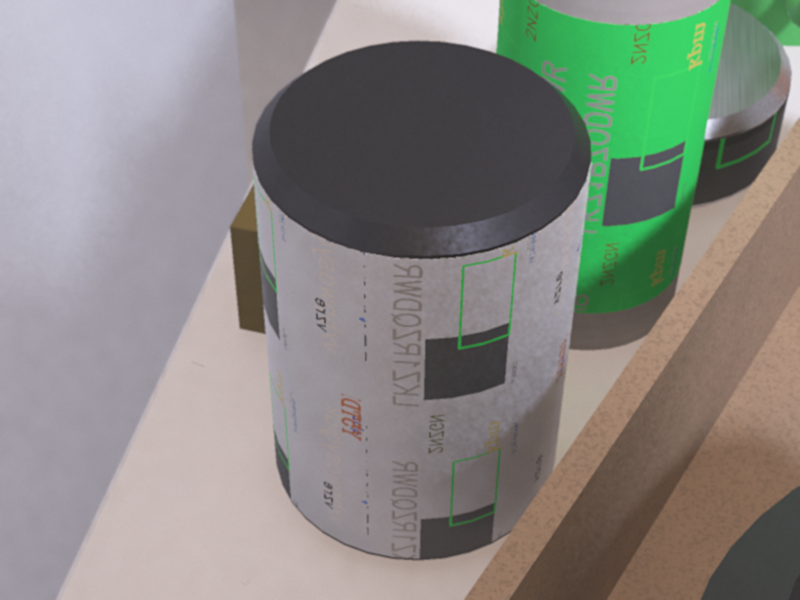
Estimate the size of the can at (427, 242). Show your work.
Real size: about 12.6 cm
Opposite edges: (413, 40), (450, 556)
Size in the image = sqrt((450 - 413)^2 + (556 - 40)^2) = 517 px
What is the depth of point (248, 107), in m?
1.57
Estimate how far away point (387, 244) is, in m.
0.30
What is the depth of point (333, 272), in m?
0.31
